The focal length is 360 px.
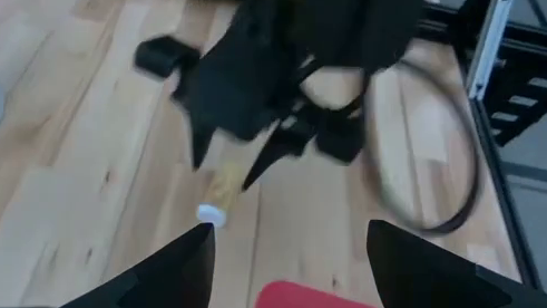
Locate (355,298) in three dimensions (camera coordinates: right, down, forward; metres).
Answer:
(0.074, 0.130, 0.321)

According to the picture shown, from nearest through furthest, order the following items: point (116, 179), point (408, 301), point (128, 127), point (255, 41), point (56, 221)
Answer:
point (408, 301)
point (255, 41)
point (56, 221)
point (116, 179)
point (128, 127)

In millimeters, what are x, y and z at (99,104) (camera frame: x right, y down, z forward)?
(-187, -53, 380)

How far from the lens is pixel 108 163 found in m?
0.343

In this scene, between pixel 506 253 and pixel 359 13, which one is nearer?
pixel 359 13

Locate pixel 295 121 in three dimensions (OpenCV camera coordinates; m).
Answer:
(0.016, -0.024, 0.271)

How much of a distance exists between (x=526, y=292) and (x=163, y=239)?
0.292m

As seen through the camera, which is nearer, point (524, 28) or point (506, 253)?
point (506, 253)

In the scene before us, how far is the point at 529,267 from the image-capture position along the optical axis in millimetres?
381

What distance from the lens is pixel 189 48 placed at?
27.3 cm

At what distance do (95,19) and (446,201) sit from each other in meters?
0.474

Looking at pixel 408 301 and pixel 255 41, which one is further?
pixel 255 41

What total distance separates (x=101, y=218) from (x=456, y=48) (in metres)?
0.558

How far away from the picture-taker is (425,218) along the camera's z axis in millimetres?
386

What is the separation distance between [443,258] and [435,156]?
1.296 ft

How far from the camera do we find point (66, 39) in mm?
422

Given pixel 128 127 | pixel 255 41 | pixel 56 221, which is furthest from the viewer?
pixel 128 127

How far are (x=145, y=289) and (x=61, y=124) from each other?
35.4cm

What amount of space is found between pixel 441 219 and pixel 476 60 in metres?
0.258

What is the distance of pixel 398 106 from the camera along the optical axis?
1.568 ft

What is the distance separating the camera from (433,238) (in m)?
0.375

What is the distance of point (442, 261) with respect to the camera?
77 mm

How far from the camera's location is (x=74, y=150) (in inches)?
13.50
